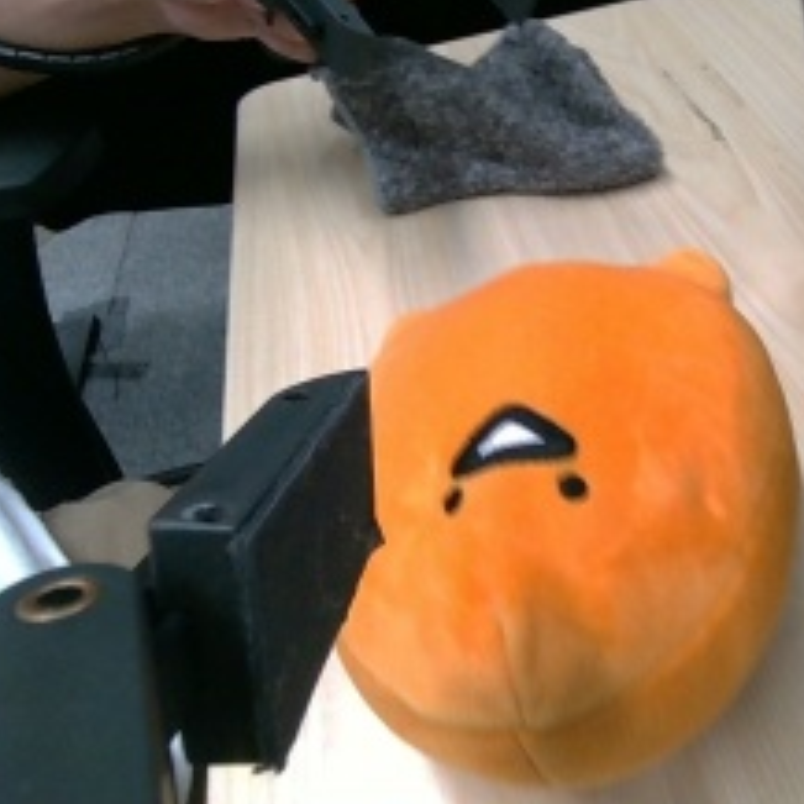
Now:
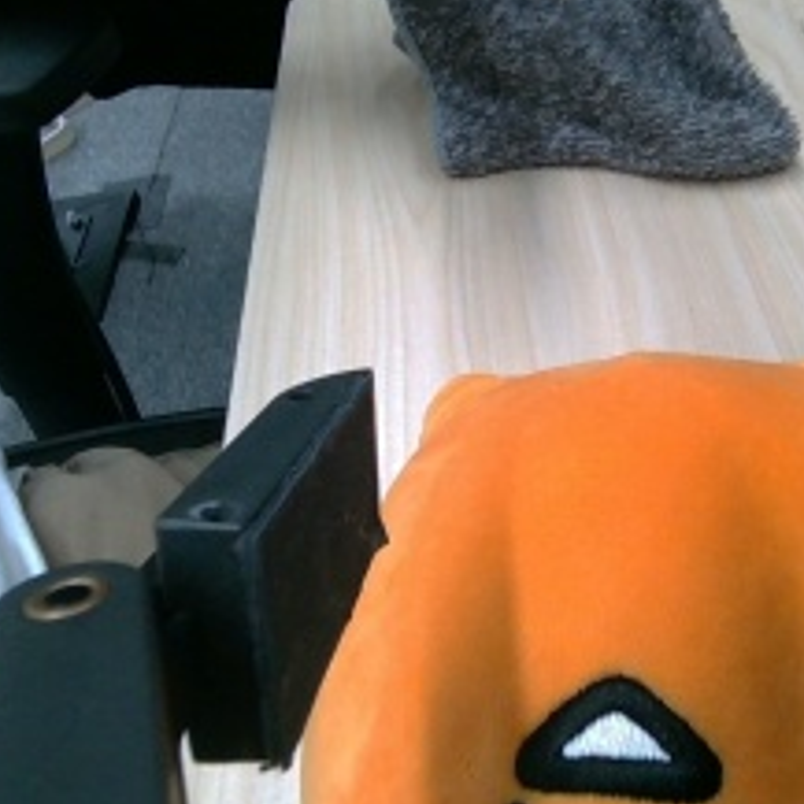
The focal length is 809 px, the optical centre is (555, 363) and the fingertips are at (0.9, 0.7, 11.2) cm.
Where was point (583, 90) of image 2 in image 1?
[486, 132]
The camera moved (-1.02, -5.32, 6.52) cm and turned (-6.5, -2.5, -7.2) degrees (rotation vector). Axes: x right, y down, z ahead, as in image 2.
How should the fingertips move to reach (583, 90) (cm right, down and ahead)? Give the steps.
In image 1: (486, 132)
Lens distortion: small
Without the rotation = (486, 132) rotated by (6.5, 2.5, 7.2) degrees = (556, 25)
Parallax in y = 25 - 90 = -65 px
Pixels from centre = 25 - 363 = -338 px
Depth = (focal length · move down - pixels from centre · move ahead) / parallax = (809 · (-5.32) - (-338) · 6.52) / (-65) = (-4303.88 - (-2203.76)) / (-65) = -2100.12 / (-65) = 32.3 cm
Right of the camera = (x - centre x) · depth / focal length = (583 - 555) · 32.3 / 809 = 1.1 cm
Down from the camera = (y - centre y) · depth / focal length = (90 - 363) · 32.3 / 809 = -10.9 cm
From the fingertips = (right, down, depth) - fingertips = (1.1, -10.9, 32.3) - (0.9, 0.7, 11.2) = (0.2, -11.6, 21.1) cm
Between the fingers? no
